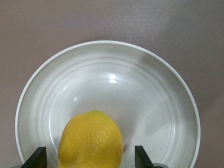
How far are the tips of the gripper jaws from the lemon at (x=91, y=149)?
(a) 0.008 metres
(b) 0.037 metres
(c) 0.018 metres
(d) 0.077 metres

(b)

